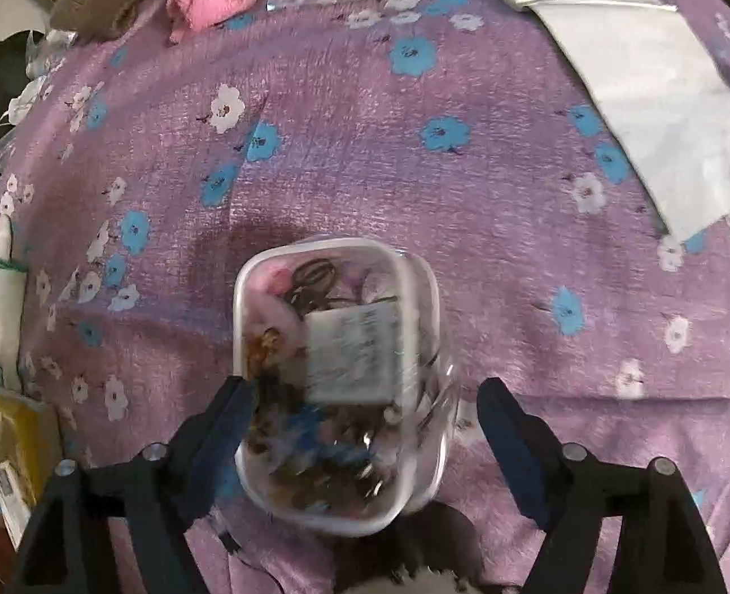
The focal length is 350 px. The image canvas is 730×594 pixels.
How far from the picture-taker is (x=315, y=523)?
10.0 centimetres

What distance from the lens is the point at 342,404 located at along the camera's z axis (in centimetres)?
10.7

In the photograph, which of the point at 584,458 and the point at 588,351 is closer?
the point at 584,458

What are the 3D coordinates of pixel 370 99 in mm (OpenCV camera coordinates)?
(2, -95, 149)

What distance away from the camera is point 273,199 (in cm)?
14.7

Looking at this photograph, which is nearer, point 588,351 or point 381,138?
point 588,351

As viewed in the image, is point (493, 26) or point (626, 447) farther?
point (493, 26)

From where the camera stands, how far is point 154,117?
0.565ft

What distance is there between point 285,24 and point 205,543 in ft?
1.007

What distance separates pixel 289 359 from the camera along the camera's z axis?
0.115 metres

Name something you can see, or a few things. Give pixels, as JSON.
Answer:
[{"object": "open notebook", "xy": [650, 92]}]

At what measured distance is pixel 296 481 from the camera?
10.6 centimetres

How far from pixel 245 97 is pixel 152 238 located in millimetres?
92

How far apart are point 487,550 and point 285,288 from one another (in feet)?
0.480

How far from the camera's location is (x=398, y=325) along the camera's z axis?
106 mm

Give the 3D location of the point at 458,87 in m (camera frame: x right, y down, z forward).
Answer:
(0.046, -0.102, 0.145)

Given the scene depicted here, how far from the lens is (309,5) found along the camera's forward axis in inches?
6.32

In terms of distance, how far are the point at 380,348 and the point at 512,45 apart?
175 mm
